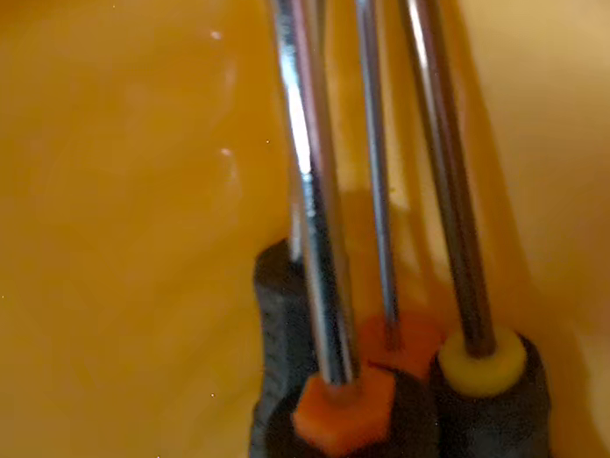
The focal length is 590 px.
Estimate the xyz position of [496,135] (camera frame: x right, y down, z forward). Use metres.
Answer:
(0.029, -0.013, 0.084)

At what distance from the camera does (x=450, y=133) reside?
85 millimetres

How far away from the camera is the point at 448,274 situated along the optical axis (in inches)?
3.92

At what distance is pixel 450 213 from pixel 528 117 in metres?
0.018

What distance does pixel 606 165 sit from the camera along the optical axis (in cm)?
7.6

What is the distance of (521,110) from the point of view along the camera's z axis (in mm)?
80

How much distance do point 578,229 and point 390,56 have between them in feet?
0.124

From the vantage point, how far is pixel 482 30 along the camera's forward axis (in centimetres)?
7.7

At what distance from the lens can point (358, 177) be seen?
0.326ft

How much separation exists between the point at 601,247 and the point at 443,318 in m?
0.031

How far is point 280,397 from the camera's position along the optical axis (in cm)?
10.0

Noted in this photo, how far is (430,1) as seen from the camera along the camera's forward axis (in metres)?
0.077

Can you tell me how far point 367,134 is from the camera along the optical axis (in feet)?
0.313

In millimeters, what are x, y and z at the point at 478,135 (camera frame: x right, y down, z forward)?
(27, -13, 86)

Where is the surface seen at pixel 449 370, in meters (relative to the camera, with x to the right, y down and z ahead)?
(0.024, 0.021, 0.093)
